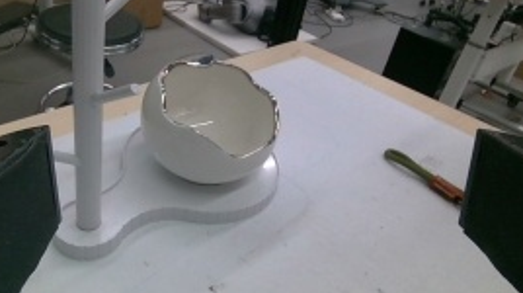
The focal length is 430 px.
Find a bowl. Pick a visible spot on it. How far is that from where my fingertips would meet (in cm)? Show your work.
Where the fingertips would meet: pixel (253, 149), depth ≈ 11.4 cm
Bowl: pixel (213, 122), depth ≈ 45.2 cm
Forward = object depth − fingertip depth = 45.2 − 11.4 = 33.8 cm
Right of the fingertips ≈ -1.3 cm
Down from the fingertips ≈ -0.7 cm
Total distance = √(forward² + right² + down²) = √(33.8² + (-1.3)² + (-0.7)²) = 33.8 cm
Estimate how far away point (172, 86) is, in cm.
41.6
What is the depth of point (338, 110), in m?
0.64
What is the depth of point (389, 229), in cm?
42.8
